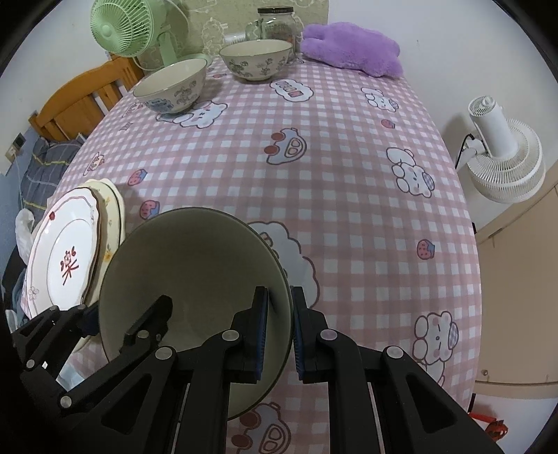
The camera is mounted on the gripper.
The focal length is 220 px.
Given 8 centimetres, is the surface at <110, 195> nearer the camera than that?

No.

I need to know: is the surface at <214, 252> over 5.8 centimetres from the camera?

Yes.

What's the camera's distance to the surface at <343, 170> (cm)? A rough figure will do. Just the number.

22

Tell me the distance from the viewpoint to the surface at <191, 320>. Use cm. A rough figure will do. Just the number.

14

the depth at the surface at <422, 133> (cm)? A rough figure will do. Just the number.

25

